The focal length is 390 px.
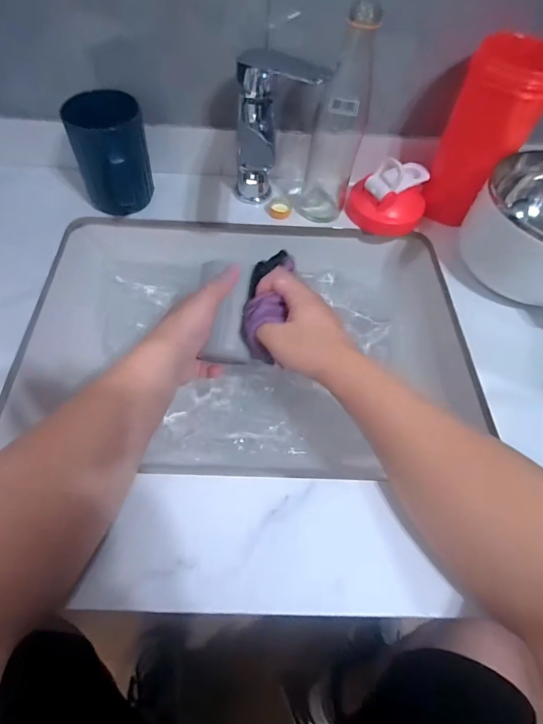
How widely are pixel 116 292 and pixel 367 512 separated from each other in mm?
396

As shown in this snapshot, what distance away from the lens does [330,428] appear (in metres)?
0.454

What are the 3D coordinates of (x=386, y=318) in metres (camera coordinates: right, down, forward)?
(0.148, -0.058, 0.519)

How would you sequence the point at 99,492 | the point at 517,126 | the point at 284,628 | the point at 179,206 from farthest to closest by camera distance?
the point at 284,628, the point at 179,206, the point at 517,126, the point at 99,492

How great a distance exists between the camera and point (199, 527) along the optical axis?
1.014ft

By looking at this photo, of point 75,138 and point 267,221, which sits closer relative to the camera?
point 75,138

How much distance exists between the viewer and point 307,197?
50.2cm

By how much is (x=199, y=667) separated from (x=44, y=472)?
921 millimetres

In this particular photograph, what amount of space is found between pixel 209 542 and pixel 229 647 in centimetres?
87.2

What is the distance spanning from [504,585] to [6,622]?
0.987ft

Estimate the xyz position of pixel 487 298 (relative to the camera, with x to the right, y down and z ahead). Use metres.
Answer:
(0.241, -0.073, 0.456)

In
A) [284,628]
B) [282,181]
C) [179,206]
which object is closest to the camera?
[179,206]

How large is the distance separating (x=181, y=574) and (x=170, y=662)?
0.834 metres

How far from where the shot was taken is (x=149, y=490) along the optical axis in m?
0.319

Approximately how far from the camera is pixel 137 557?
291 mm

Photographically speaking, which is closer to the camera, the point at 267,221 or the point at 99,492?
the point at 99,492

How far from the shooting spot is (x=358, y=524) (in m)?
0.324

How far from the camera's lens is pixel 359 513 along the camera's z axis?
327mm

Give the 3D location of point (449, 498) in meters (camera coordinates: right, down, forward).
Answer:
(0.133, 0.101, 0.314)

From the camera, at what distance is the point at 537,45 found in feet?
1.114

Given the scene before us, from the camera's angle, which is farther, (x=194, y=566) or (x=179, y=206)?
(x=179, y=206)

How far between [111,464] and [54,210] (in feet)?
1.164

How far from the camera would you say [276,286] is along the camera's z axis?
389mm
